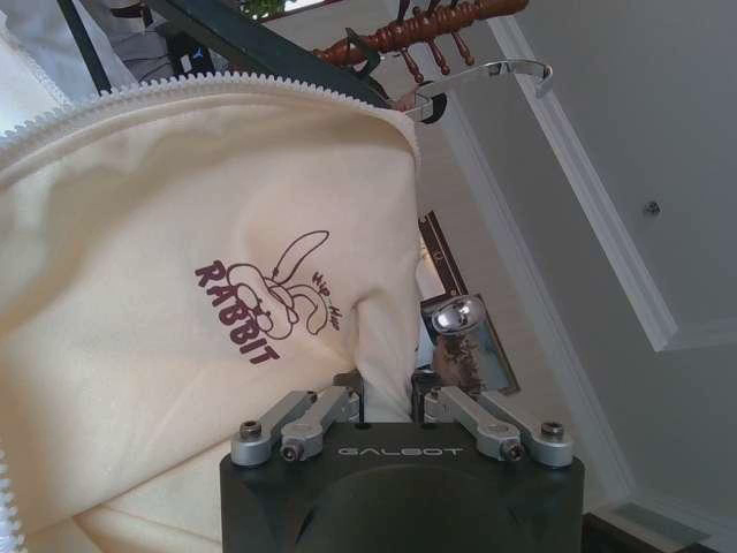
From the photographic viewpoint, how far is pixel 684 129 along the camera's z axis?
6.699ft

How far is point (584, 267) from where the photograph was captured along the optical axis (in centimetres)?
298.5

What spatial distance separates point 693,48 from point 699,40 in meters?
0.04

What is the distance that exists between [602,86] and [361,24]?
260.9 cm

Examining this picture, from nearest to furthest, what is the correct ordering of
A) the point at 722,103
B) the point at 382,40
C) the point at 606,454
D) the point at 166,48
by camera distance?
the point at 382,40 → the point at 722,103 → the point at 166,48 → the point at 606,454

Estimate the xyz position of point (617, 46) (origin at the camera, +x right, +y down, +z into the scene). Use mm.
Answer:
(1281, -1172, 2237)

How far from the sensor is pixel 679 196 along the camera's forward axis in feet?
7.17

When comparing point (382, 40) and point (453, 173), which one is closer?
point (382, 40)

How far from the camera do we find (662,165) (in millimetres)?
2222

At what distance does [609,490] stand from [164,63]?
13.557 feet

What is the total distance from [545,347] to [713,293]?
1455 mm

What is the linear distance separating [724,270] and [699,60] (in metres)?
0.95

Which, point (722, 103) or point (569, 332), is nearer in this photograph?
point (722, 103)

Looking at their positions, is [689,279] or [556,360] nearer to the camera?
[689,279]

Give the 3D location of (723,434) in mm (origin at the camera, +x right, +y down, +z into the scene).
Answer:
(1852, 797, 2287)

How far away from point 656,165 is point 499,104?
1371mm

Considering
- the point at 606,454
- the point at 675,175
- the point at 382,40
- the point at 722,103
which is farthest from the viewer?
the point at 606,454

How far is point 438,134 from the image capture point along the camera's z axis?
13.053 feet

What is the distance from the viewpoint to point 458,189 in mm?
3866

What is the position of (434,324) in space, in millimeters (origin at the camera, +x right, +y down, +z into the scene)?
(291, 181, 1828)

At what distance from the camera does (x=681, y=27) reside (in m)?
1.90

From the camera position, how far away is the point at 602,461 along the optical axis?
3.33 m

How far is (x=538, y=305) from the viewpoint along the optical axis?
11.893 feet
